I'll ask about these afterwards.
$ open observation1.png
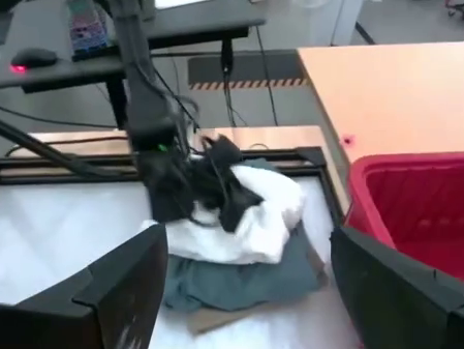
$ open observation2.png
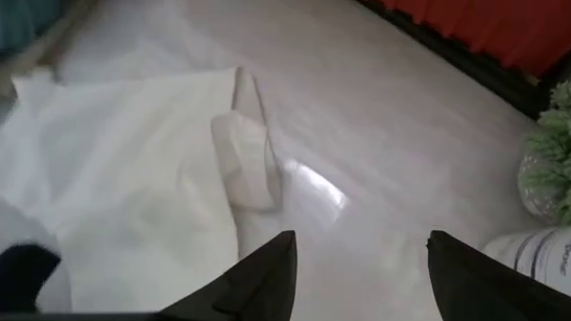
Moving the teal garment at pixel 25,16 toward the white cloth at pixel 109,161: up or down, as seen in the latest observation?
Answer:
Down
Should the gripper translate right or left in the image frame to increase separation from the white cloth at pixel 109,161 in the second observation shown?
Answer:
Right
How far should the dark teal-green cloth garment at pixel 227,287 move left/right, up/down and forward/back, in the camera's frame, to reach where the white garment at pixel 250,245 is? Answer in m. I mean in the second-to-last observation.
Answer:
Right 0.034 metres, up 0.068 metres, back 0.017 metres
